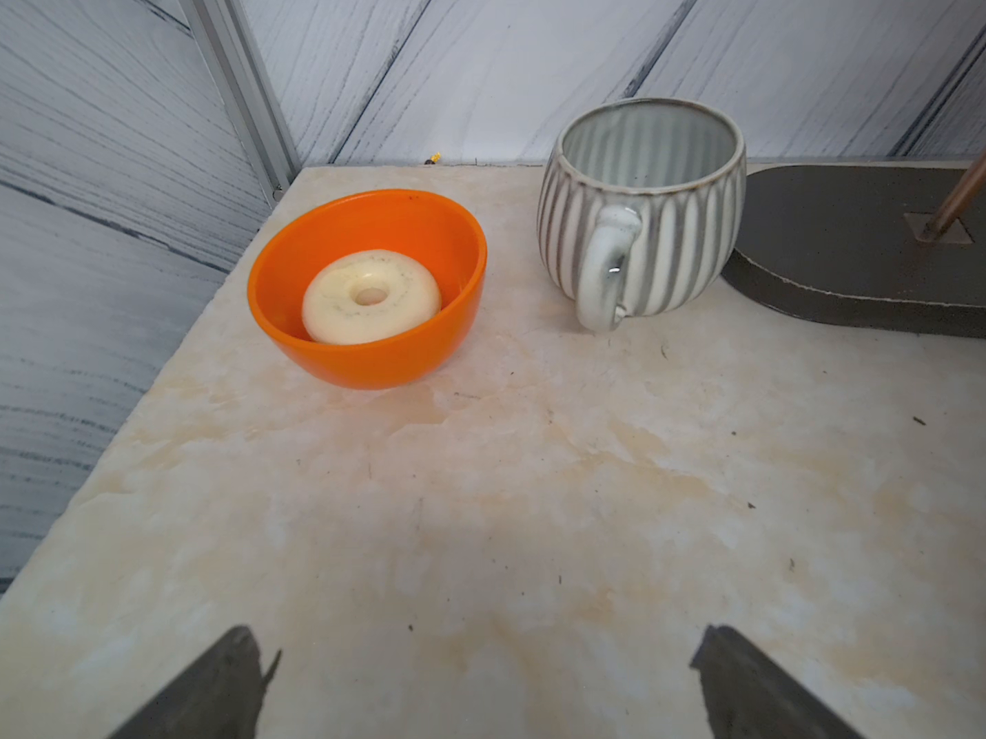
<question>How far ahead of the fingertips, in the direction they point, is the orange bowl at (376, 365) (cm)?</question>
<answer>11.7 centimetres</answer>
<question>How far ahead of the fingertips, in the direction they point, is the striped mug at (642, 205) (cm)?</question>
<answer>14.0 centimetres</answer>
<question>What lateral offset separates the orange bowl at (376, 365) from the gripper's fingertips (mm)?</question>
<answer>left: 39 millimetres</answer>
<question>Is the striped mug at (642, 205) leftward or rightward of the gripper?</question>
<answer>right</answer>
